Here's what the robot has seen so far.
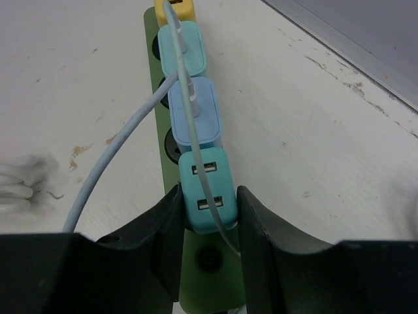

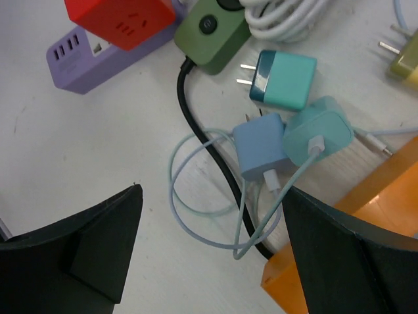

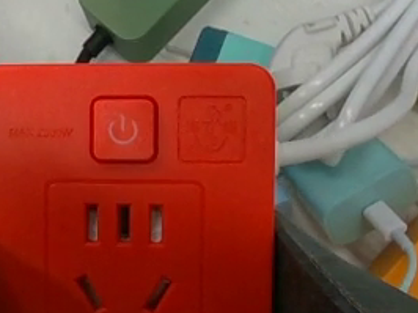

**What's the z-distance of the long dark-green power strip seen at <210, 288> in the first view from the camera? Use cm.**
15.5

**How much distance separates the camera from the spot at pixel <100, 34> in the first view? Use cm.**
26.0

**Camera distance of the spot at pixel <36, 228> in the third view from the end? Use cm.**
20.4

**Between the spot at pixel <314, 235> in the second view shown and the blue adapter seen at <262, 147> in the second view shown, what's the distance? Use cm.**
10.8

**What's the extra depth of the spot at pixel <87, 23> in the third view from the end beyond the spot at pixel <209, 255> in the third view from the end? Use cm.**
10.5

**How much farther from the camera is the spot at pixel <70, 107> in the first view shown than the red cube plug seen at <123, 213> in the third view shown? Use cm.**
11.6

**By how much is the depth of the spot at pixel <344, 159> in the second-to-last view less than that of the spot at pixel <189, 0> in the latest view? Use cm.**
10.8

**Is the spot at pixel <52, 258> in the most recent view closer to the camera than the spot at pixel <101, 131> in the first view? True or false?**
true

